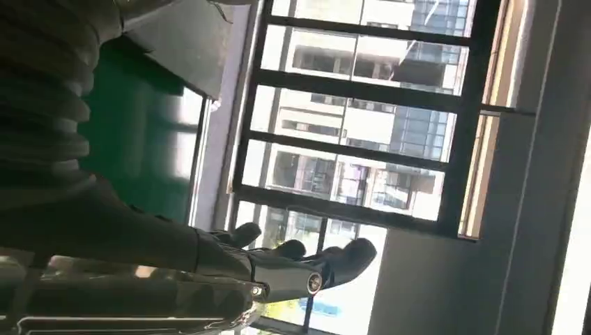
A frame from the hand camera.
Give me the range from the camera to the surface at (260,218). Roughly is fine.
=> The camera is 252 cm from the surface at (260,218).
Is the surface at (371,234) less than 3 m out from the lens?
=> Yes.
